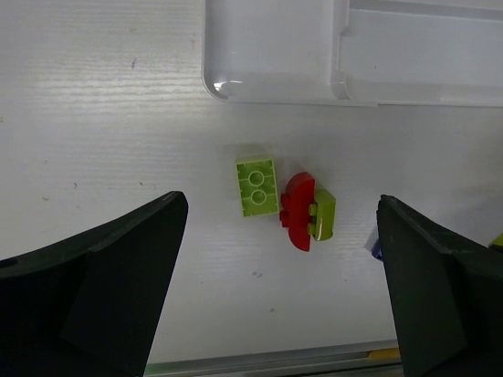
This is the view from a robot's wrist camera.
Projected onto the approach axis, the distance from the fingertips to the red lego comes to 8.3 cm.
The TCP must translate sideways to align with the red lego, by 1.1 cm to the right.
